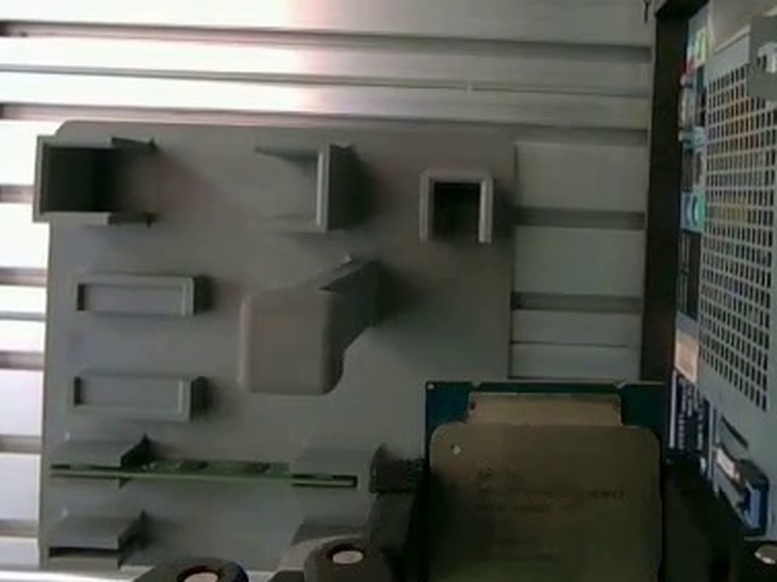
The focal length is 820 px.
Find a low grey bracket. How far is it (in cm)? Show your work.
Pixel: (299, 332)
Endpoints: (310, 280), (310, 393)
Size in pixels = 393 - 280 = 113 px
True size ≈ 3.4 cm
Depth = focal length × true size / size in pixels = 820 × 3.4 / 113 = 24.7 cm
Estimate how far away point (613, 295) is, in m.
0.388
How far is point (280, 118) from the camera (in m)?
0.391
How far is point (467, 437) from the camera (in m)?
0.151
